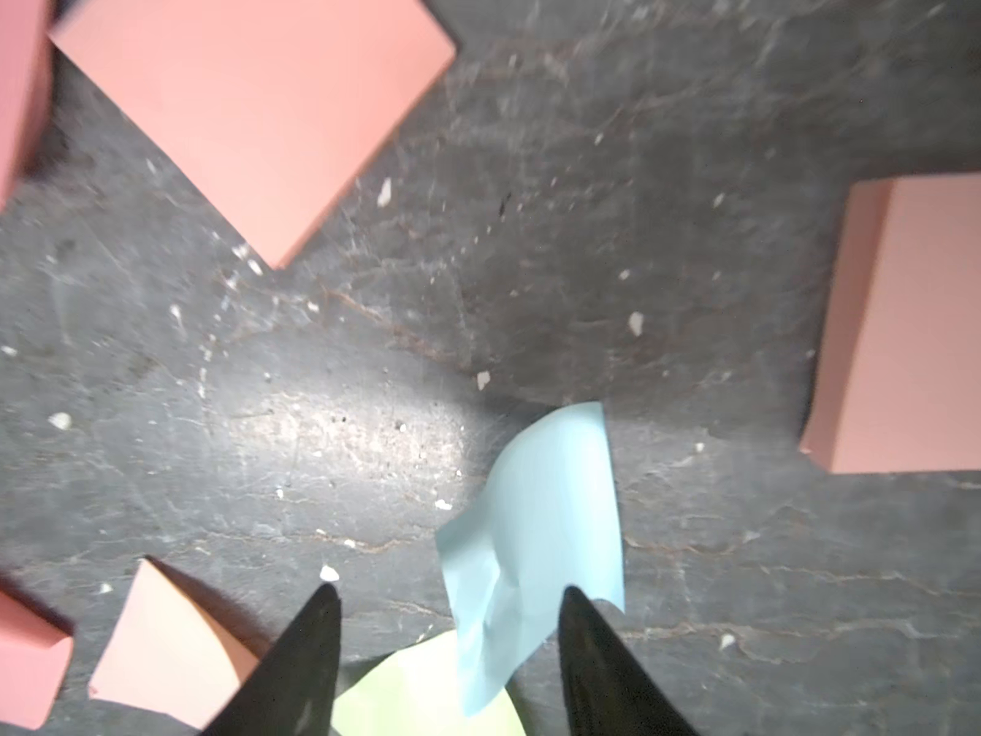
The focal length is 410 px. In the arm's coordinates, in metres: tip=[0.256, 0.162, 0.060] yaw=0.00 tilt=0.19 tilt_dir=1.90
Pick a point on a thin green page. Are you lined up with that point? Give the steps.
Thin green page: pixel (404, 701)
Spot straight below the gripper: (467, 475)
Error right in the image ≈ -0.027 m
Error up in the image ≈ -0.106 m
Image right, in the arm's axes = (cos(yaw), sin(yaw)) = (cos(0.00), sin(0.00)) = (1.000, 0.000)
Image up, in the arm's axes = (-sin(yaw), cos(yaw)) = (0.000, 1.000)
Move = error right * image right + error up * image up = -0.027 * (1.000, 0.000) + (-0.106) * (0.000, 1.000) = (-0.027, -0.106) m
Target = tip + move = (0.256, 0.162) + (-0.027, -0.106) = (0.229, 0.056) m
Distance to move = sqrt((-0.027)^2 + (-0.106)^2) = 0.109 m
Lined up (within 0.02 m)? 0.109 >= 0.02, so no
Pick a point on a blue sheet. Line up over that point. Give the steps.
Blue sheet: pixel (568, 517)
Spot straight below the gripper: (467, 475)
Error right in the image ≈ 0.035 m
Error up in the image ≈ -0.010 m
Image right, in the arm's axes = (cos(yaw), sin(yaw)) = (cos(0.00), sin(0.00)) = (1.000, 0.000)
Image up, in the arm's axes = (-sin(yaw), cos(yaw)) = (0.000, 1.000)
Move = error right * image right + error up * image up = 0.035 * (1.000, 0.000) + (-0.010) * (0.000, 1.000) = (0.035, -0.010) m
Target = tip + move = (0.256, 0.162) + (0.035, -0.010) = (0.291, 0.152) m
Distance to move = sqrt(0.035^2 + (-0.010)^2) = 0.036 m
Already lined up (within 0.02 m)? 0.036 >= 0.02, so no
